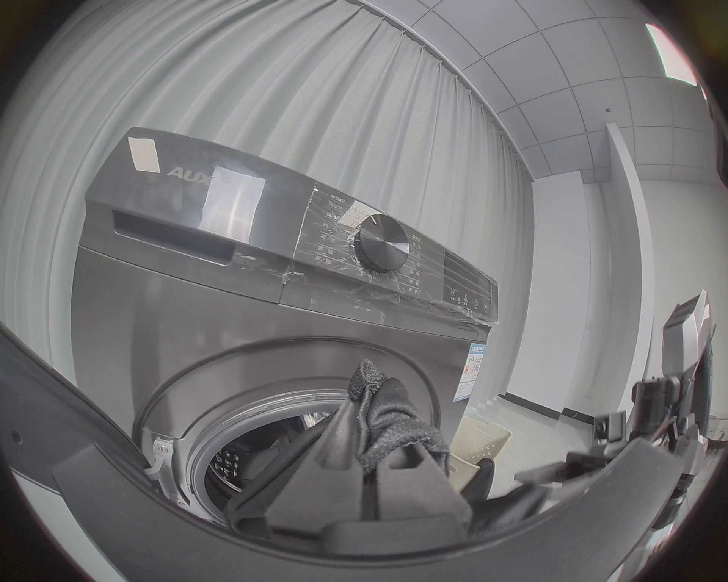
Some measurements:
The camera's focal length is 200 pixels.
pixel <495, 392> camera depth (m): 1.687
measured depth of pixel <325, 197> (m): 0.178
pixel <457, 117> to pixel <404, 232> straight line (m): 1.714
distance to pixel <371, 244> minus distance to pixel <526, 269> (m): -1.621
